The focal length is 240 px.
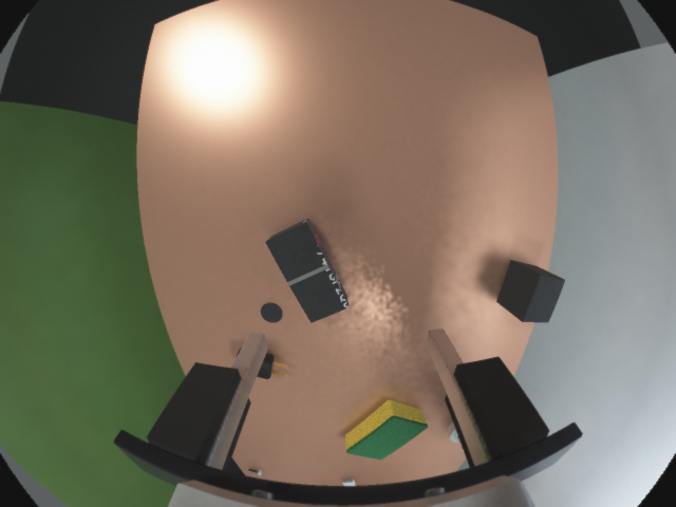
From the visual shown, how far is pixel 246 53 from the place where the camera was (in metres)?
0.17

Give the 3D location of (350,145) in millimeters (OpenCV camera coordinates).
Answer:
(11, -99, 207)

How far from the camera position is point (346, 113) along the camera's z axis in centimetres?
19.9

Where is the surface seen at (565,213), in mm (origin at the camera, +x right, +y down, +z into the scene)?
(433, -75, 316)

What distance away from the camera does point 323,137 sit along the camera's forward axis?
0.20m

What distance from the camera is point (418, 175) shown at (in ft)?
0.71

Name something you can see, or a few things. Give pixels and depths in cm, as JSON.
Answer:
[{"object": "sponge", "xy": [386, 430], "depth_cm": 26.4}, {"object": "cube", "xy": [529, 292], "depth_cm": 20.3}, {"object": "box", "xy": [308, 270], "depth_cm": 20.7}, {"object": "coin", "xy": [271, 313], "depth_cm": 24.6}]

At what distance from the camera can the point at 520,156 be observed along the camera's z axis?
21.2cm

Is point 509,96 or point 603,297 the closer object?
point 509,96

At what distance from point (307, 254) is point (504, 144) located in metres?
0.24

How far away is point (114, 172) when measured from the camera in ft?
1.42

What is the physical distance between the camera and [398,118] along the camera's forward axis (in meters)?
0.20

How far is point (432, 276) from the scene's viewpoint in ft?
0.80

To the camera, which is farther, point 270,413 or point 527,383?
point 527,383

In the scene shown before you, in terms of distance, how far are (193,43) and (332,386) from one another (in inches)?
17.48

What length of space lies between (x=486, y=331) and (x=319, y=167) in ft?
0.94

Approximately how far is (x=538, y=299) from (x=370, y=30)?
1.093ft

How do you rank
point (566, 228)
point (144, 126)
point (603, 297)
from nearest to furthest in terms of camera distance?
1. point (144, 126)
2. point (603, 297)
3. point (566, 228)
